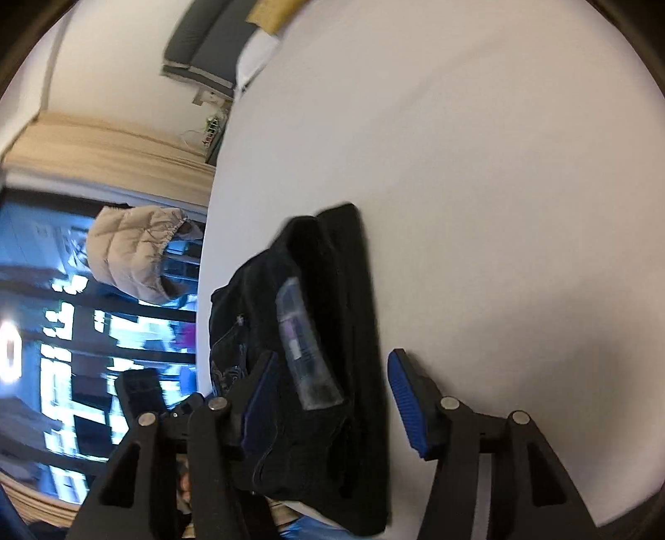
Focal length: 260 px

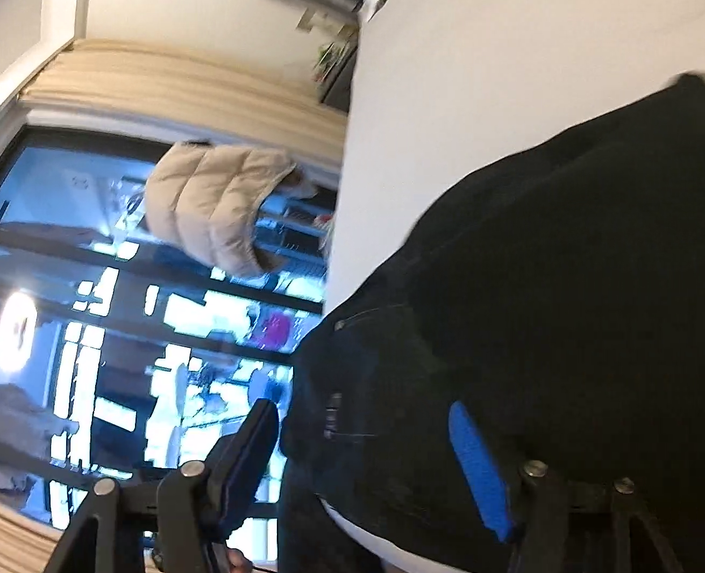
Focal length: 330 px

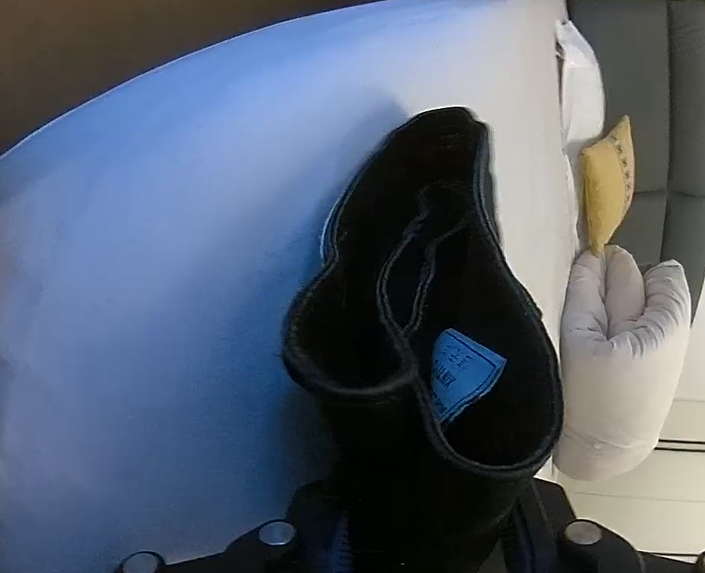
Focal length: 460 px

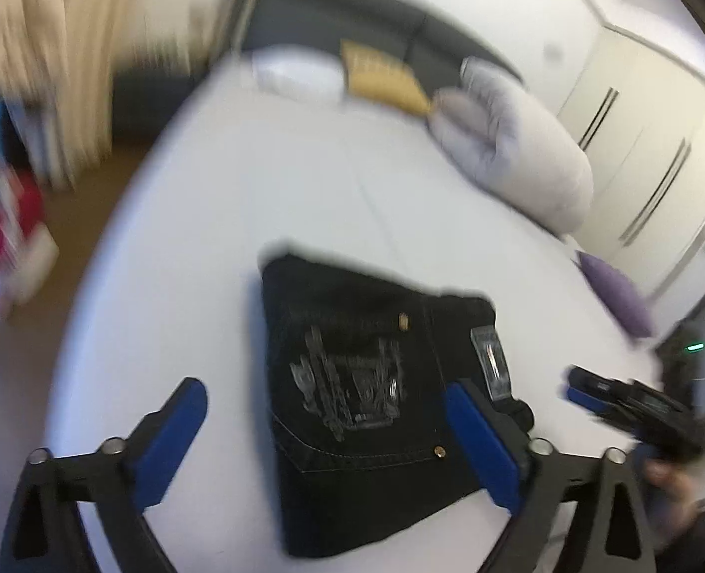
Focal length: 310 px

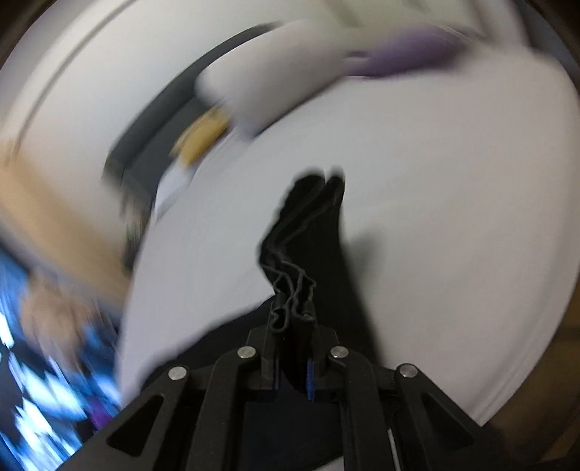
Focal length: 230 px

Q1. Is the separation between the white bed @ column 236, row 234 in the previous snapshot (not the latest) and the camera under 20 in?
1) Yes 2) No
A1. 1

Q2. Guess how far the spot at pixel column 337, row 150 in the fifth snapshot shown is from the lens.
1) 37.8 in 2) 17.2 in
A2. 2

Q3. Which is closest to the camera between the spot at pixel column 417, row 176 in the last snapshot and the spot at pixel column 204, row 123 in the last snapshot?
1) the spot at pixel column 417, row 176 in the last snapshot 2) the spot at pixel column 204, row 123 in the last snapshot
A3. 1

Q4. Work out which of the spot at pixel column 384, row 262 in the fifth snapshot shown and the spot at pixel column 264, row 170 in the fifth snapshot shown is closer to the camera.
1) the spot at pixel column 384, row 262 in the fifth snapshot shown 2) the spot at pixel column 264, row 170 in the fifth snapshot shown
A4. 1

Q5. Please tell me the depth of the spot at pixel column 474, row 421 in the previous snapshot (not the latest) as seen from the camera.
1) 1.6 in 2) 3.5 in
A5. 2

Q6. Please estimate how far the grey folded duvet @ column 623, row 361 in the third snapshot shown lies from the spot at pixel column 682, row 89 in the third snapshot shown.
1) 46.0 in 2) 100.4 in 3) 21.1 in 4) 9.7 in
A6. 1

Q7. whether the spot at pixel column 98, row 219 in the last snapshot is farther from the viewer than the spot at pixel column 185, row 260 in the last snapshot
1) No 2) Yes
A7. 2

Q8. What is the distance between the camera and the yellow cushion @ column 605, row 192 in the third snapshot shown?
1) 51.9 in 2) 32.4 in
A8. 1

